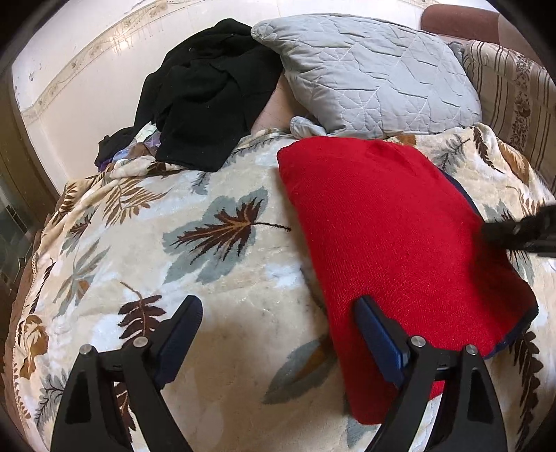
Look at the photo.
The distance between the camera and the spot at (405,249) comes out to 0.116 m.
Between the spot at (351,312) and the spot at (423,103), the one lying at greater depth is the spot at (423,103).
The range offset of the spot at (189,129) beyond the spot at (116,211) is 0.055 m.
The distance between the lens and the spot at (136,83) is 0.491 m.
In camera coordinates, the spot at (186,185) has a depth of 0.320 m.
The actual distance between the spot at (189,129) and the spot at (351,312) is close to 0.416 m.
